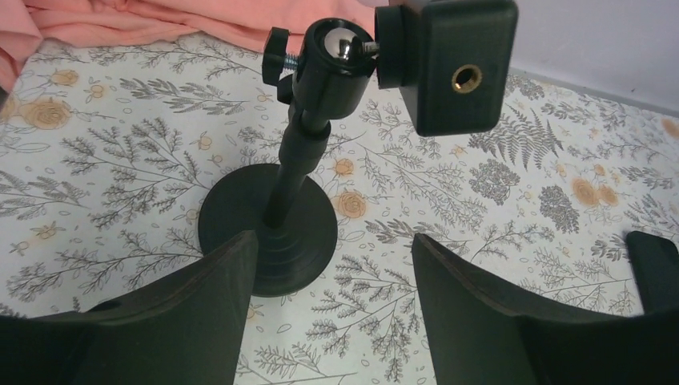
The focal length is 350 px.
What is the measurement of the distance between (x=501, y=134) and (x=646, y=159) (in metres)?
0.27

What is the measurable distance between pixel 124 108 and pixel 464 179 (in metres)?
0.34

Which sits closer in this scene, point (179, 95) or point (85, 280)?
point (85, 280)

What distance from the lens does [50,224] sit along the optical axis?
0.793ft

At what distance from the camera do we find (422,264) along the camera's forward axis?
5.19 inches

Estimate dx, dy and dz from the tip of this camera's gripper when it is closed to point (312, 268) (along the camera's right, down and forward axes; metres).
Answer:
(-0.021, 0.039, 0.126)

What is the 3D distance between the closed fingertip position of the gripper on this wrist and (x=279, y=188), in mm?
78

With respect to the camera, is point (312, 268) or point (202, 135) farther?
point (202, 135)

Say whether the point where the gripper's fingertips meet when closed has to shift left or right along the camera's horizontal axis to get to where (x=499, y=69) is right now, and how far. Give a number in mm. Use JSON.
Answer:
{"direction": "right", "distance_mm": 44}

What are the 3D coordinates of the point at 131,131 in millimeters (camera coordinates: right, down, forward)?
(-176, -55, 287)

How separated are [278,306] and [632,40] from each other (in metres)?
0.59

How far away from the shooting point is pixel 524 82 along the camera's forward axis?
1.615 feet

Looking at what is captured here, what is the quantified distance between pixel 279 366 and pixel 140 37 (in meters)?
0.31

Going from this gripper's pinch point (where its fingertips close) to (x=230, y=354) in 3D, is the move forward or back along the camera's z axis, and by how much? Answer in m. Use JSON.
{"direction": "back", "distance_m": 0.037}

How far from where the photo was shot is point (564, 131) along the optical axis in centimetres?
47.3

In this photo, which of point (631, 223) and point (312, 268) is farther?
point (631, 223)

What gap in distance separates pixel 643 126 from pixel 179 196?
67.6 cm

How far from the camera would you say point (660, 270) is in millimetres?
402

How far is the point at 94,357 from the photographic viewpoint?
5.3 centimetres

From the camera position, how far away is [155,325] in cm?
6.7

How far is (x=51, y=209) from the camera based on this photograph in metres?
0.25

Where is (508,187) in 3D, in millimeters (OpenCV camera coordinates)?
(193, -10, 395)

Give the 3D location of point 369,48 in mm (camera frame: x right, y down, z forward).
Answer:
(9, -48, 112)

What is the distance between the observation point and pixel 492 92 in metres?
0.09

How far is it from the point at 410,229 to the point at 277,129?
0.16 metres

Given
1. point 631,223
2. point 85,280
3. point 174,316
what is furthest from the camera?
point 631,223

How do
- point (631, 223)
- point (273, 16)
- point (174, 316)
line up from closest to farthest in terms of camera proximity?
point (174, 316) < point (273, 16) < point (631, 223)
